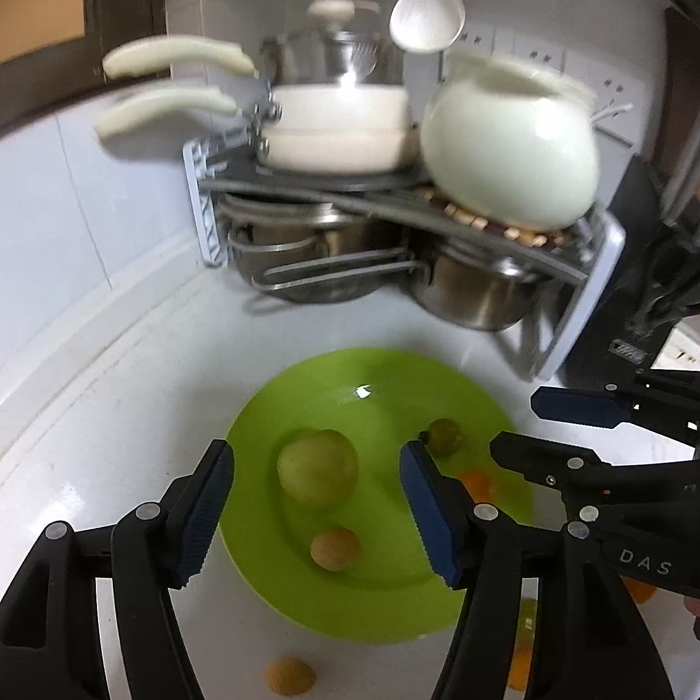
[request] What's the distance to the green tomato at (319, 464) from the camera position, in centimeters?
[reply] 18.4 cm
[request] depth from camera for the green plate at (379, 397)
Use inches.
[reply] 10.5 in
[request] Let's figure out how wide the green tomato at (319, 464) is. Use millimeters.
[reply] 47 mm
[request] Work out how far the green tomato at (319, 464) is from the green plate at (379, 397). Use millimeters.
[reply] 100 mm
